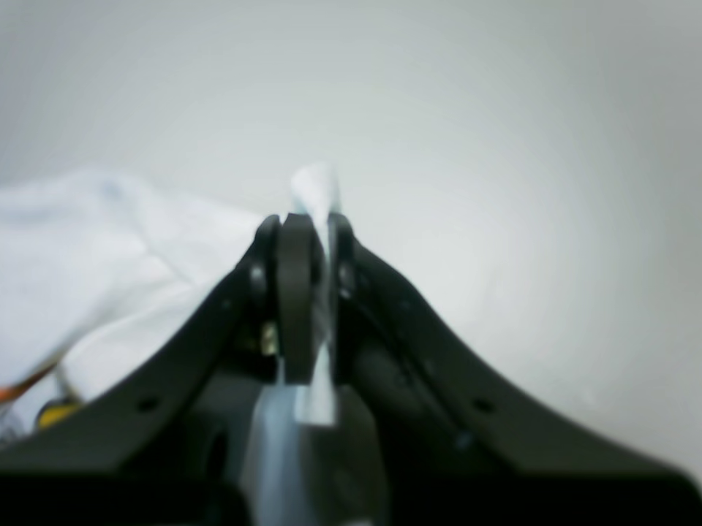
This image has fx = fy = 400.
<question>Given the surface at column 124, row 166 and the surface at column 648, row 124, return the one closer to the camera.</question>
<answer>the surface at column 648, row 124</answer>
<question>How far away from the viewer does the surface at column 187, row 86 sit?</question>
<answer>roughly 22.6 cm</answer>
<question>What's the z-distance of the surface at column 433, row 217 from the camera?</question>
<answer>roughly 18.7 cm</answer>
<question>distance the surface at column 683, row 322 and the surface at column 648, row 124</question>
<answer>roughly 8.3 cm</answer>
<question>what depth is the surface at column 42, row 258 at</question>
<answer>roughly 22.3 cm</answer>
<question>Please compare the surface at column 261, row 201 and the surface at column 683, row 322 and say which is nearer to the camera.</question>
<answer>the surface at column 683, row 322</answer>
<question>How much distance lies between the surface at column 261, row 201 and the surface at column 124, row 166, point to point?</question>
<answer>roughly 9.1 cm</answer>
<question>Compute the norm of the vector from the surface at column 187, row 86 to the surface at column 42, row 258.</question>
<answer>roughly 12.9 cm</answer>
